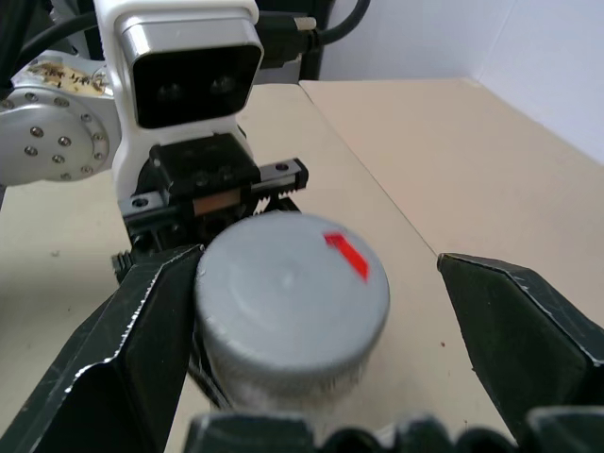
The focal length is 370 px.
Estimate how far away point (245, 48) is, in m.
0.123
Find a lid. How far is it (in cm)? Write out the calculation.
Pixel: (292, 292)
Opposite edges: (195, 295), (388, 295)
Size in pixels = 388 - 195 = 193 px
Actual size: about 4.6 cm
Distance = focal length * actual size / size in pixels = 370 * 4.6 / 193 = 8.8 cm
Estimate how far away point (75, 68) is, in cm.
18.7
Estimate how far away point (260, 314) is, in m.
0.083
